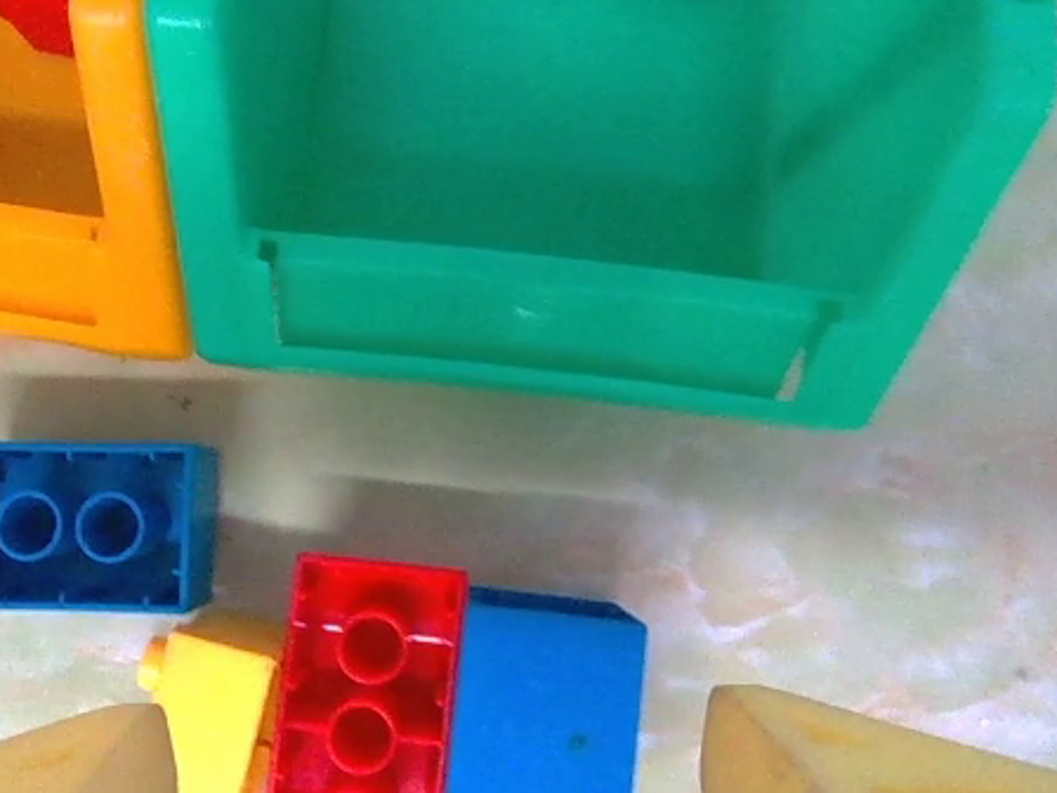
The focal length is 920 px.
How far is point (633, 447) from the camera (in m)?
0.193
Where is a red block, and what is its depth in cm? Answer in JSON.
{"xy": [359, 735], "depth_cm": 17.0}
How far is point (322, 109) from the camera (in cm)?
19.9
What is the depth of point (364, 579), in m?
0.171
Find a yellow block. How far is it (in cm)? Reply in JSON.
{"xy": [220, 744], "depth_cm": 15.8}
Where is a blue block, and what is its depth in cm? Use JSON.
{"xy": [553, 709], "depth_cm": 15.7}
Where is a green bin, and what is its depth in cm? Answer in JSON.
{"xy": [508, 307], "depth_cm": 15.5}
